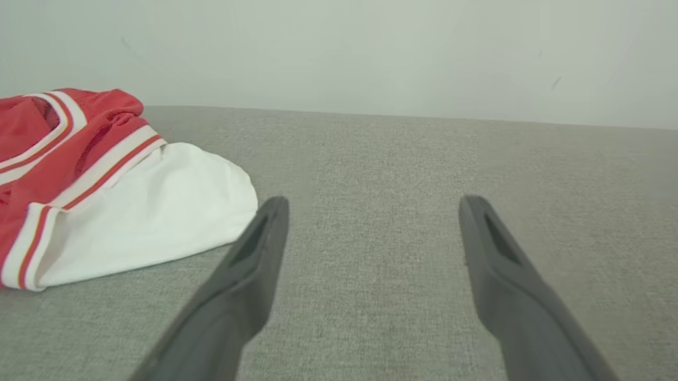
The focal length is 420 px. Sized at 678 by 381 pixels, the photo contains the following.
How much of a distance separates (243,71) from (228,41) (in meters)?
0.042

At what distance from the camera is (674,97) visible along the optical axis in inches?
21.94

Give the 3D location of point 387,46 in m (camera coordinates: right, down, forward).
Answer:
(0.066, -0.193, 0.558)

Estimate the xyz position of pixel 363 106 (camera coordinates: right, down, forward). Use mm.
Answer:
(36, -121, 601)

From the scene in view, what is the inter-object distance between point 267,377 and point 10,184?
19.8cm

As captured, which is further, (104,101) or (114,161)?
(104,101)

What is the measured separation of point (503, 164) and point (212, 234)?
22.9cm

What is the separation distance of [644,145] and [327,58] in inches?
15.27

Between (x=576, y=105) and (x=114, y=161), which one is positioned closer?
(x=114, y=161)

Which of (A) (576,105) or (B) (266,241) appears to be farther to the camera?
(A) (576,105)

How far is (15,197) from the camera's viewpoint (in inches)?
9.40

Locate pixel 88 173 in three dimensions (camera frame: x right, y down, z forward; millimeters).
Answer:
(-157, -11, 273)

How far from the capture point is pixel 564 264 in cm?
23.4

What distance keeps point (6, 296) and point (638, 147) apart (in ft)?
1.586

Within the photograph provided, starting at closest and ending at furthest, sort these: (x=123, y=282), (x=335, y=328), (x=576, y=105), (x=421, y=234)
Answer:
(x=335, y=328) → (x=123, y=282) → (x=421, y=234) → (x=576, y=105)

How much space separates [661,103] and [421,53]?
358 millimetres

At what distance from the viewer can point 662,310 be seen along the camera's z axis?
0.207 meters

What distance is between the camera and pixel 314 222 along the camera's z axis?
0.268 m

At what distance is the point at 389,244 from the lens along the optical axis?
0.821 ft

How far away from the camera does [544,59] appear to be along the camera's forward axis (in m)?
0.549

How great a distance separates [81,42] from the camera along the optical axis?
587 mm

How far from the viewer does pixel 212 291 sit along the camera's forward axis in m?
0.080

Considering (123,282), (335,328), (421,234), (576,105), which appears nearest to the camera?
(335,328)
